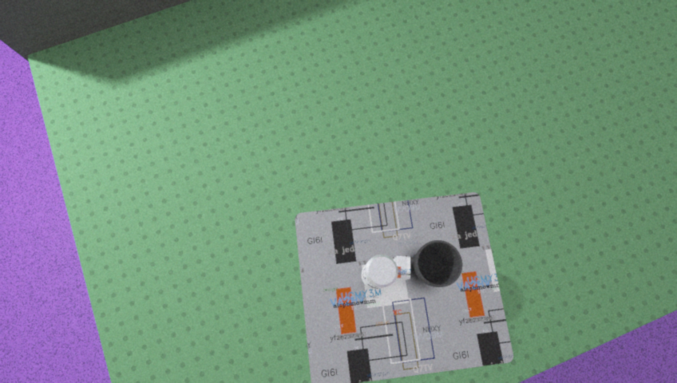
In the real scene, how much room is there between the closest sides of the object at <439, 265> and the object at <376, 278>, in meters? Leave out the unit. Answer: 0.041
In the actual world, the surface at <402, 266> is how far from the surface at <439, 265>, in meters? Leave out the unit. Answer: 0.098
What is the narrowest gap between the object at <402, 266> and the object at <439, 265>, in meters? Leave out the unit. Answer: 0.007
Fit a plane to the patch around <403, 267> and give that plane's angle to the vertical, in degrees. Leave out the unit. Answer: 90
